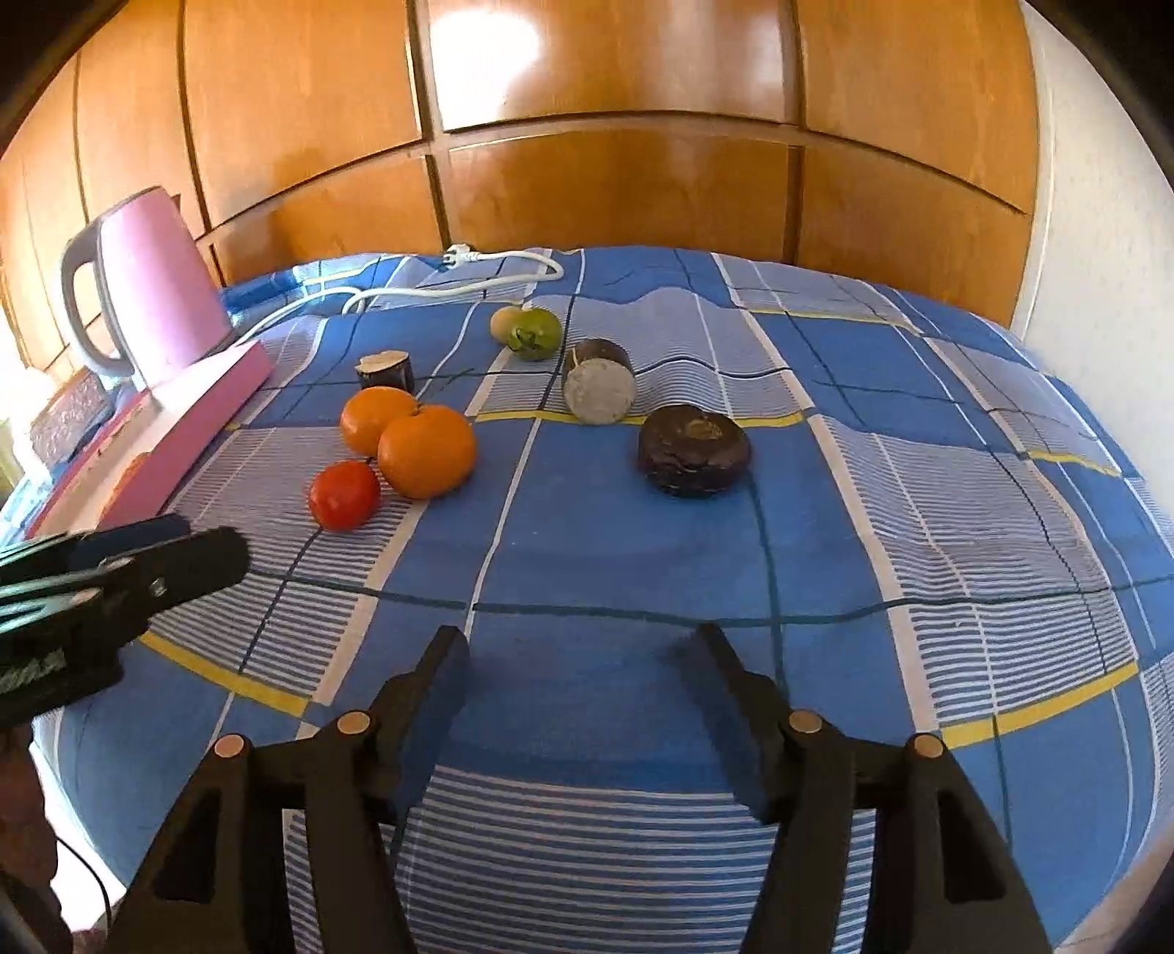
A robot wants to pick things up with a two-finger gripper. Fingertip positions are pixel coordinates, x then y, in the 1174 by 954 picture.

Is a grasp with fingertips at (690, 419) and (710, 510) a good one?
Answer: Yes

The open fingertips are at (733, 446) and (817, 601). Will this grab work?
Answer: No

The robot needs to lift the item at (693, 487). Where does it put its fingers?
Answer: [[610, 449], [776, 471]]

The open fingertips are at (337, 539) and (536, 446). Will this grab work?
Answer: No

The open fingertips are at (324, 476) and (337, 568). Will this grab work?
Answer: Yes

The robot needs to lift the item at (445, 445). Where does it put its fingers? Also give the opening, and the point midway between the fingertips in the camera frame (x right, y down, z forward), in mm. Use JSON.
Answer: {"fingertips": [[301, 521], [488, 440]], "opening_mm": 86, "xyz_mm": [-74, -13, 172]}

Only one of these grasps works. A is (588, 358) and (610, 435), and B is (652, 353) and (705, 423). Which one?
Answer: A

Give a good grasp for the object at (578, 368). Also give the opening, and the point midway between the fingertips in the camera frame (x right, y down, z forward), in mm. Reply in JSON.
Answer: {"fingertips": [[539, 397], [655, 387]], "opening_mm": 55, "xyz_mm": [10, -56, 207]}

